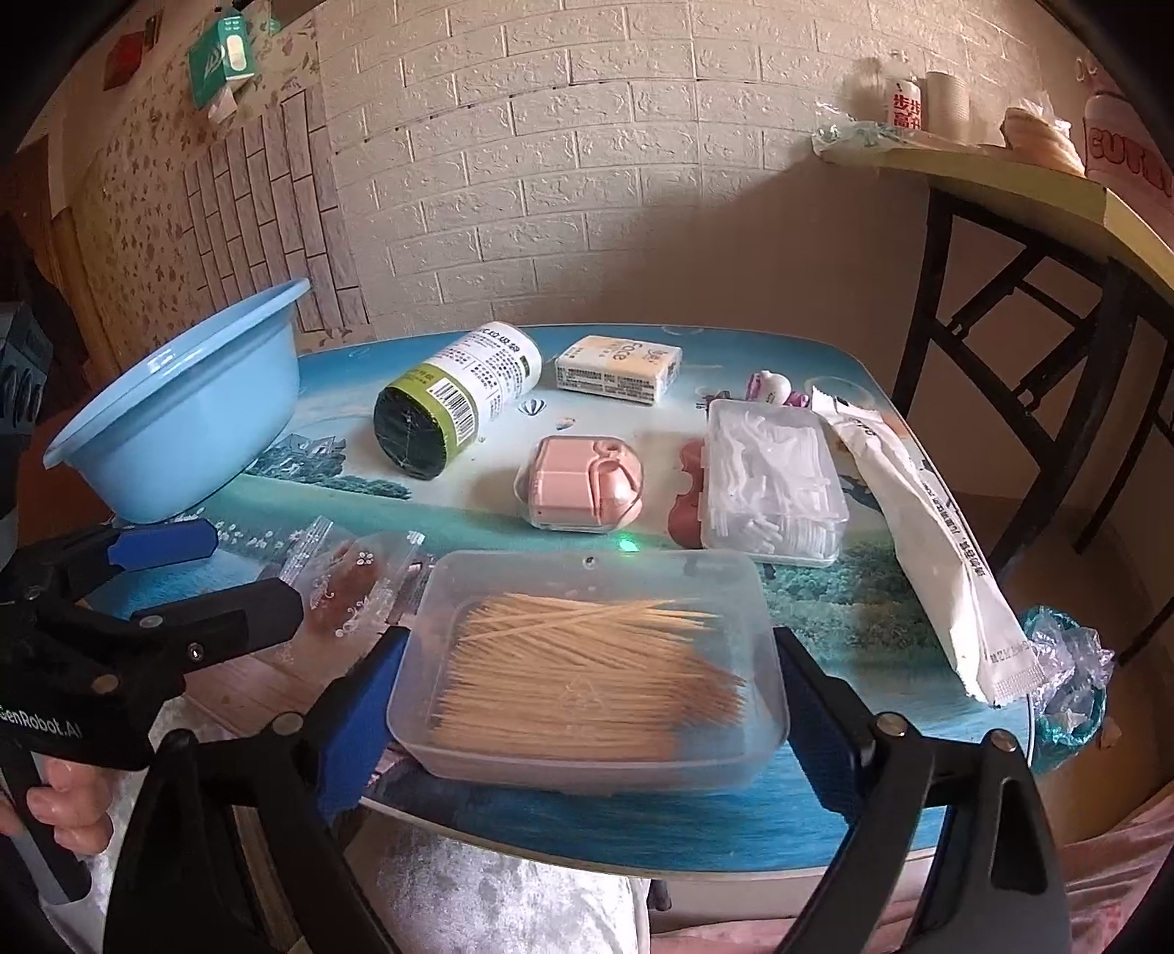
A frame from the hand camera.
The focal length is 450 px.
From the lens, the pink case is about 15.9 centimeters away.
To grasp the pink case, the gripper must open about 4.2 centimeters.
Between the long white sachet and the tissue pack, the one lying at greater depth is the tissue pack.
